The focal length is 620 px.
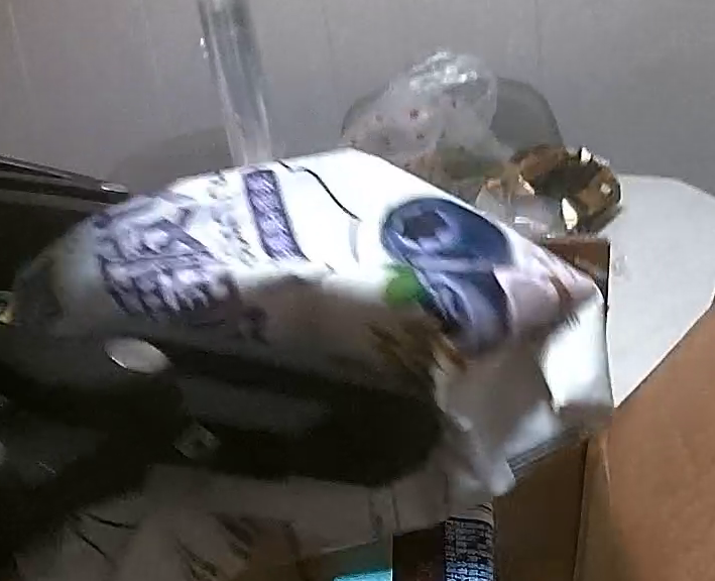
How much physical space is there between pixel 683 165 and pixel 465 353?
118.4 cm

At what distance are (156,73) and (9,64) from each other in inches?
18.52

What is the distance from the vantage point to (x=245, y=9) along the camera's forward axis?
56.5 cm

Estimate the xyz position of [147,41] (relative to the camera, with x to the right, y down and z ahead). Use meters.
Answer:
(-0.469, -0.579, 1.267)

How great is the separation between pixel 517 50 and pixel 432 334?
1.130 metres

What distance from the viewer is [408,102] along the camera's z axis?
560 millimetres

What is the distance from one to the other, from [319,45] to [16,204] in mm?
1171

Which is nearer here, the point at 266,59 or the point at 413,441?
the point at 413,441

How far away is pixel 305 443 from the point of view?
0.093 m

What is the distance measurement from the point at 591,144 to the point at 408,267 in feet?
3.779

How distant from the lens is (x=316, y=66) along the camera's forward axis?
121.2 centimetres

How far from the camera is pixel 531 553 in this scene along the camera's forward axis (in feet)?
0.798

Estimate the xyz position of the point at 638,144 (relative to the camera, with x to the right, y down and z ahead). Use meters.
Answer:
(0.521, -0.307, 1.094)

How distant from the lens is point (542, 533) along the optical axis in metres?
0.238

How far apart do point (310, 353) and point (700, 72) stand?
1.174 metres

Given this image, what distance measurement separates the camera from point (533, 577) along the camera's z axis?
24.8 cm

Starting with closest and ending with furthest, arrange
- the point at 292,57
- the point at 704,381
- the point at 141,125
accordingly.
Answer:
the point at 704,381, the point at 292,57, the point at 141,125

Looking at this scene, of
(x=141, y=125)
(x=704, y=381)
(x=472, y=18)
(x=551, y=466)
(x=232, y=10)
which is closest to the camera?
(x=704, y=381)

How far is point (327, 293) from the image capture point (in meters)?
0.090

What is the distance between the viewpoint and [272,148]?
0.636 metres

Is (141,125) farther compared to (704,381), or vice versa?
(141,125)

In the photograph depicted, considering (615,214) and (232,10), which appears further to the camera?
(615,214)

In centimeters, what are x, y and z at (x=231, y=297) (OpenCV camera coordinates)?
(-1.8, 0.0, 8.6)
